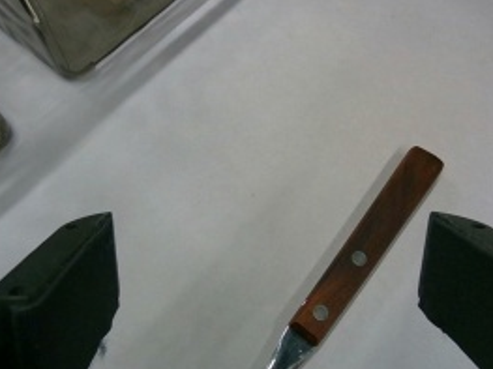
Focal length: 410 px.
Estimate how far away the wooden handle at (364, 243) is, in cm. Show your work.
True size ≈ 1.5 cm
Edges: (350, 234), (381, 255)
Size in pixels = sqrt((381 - 350)^2 + (255 - 234)^2) = 37 px
Distance from the camera = focal length * true size / size in pixels = 410 * 1.5 / 37 = 16.6 cm
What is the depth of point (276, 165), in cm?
18.4
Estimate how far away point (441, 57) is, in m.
0.212
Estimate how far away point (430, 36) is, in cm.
21.7
